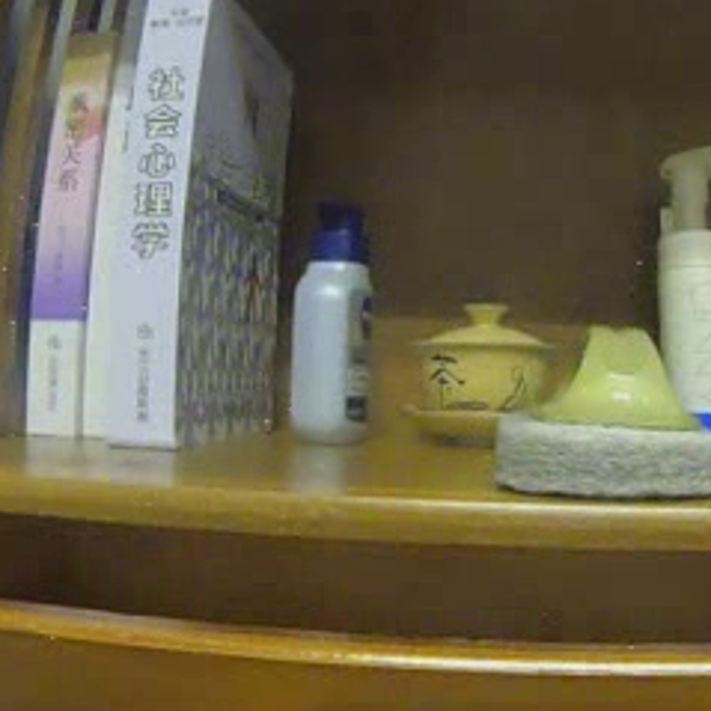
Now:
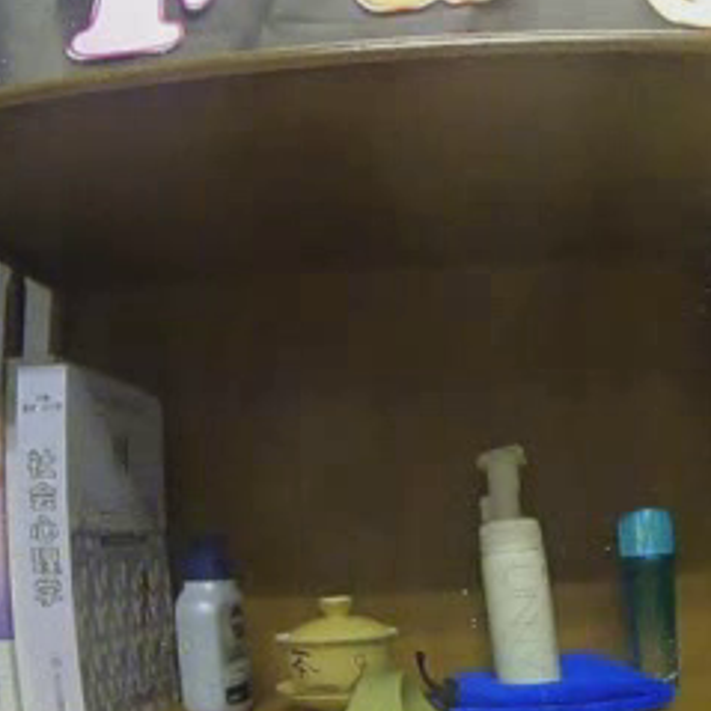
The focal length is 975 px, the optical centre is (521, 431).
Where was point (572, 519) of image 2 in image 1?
out of view
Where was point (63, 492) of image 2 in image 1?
[189, 119]
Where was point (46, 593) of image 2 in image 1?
[146, 242]
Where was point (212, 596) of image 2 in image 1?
[342, 279]
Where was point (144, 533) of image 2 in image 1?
[261, 213]
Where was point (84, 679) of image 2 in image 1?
[178, 361]
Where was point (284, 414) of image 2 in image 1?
[430, 118]
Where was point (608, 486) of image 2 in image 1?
out of view
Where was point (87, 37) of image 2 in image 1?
out of view
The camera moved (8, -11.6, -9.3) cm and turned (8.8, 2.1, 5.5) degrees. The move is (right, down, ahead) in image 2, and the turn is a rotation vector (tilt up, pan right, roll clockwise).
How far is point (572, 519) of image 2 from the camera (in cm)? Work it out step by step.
Match in image 1: out of view, so can't triangulate
Depth by eye ~ 72.1 cm
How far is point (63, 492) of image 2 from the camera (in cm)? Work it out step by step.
Match in image 1: (189, 119)
Lens distortion: too large to triangulate
Depth by eye ~ 49.7 cm
